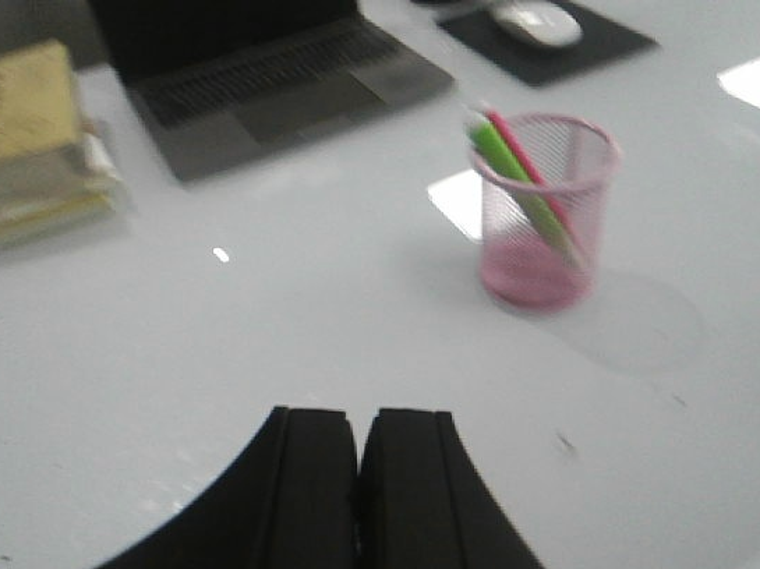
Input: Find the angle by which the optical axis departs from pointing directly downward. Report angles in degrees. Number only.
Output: 49
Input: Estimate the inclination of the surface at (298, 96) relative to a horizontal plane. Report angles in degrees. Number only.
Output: 2
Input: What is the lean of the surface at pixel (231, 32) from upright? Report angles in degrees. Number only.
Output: 8
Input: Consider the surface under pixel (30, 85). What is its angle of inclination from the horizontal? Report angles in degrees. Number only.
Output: 4
